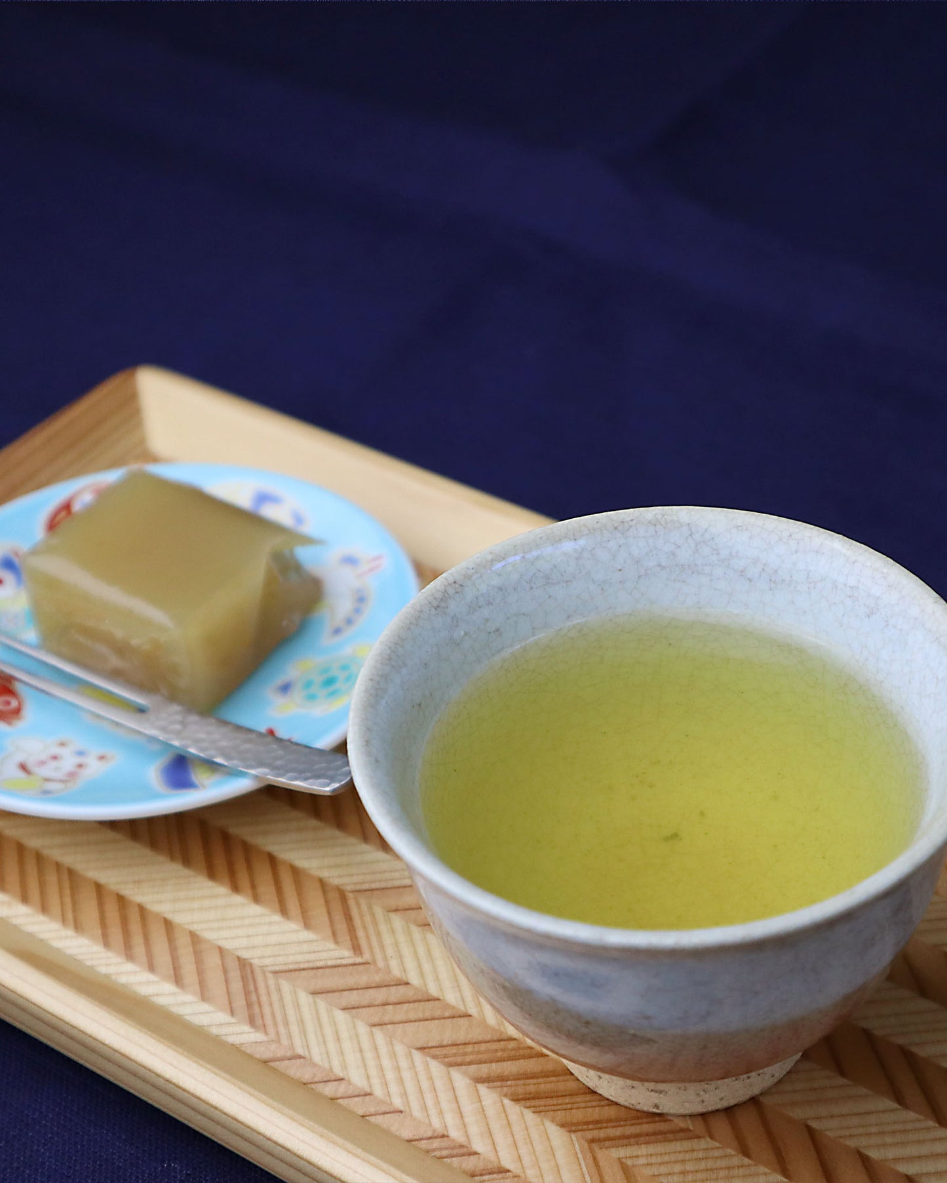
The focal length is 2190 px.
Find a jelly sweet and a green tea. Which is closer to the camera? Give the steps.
Jelly sweet: at (168, 588), depth ≈ 46.8 cm
Green tea: at (669, 775), depth ≈ 38.9 cm
Comparison: 38.9 < 46.8
Closer: green tea
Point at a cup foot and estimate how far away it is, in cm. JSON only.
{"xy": [681, 1091], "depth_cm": 37.4}
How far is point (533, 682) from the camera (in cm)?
40.2
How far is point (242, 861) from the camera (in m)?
0.434
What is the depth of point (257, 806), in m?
0.446
